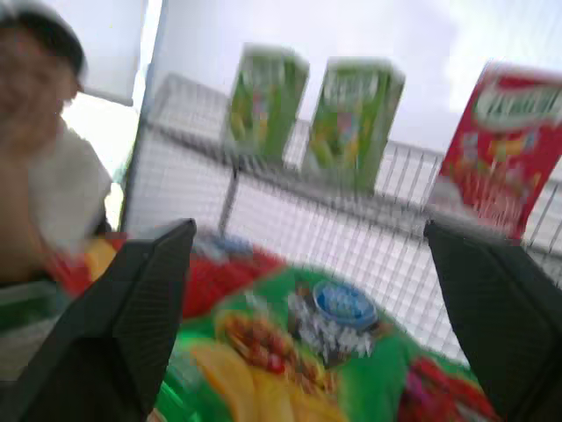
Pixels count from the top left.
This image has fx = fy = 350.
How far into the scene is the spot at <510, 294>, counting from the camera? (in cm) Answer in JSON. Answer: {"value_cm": 6.6}
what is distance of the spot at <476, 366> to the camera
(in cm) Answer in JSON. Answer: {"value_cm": 7.7}
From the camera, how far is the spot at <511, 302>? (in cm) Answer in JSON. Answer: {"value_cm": 6.6}
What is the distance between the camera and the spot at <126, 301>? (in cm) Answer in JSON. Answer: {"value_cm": 6.2}
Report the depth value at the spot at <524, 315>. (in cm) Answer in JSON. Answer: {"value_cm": 6.3}
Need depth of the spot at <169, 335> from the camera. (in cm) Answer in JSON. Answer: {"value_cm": 7.8}
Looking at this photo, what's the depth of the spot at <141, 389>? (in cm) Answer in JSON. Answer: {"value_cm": 6.7}
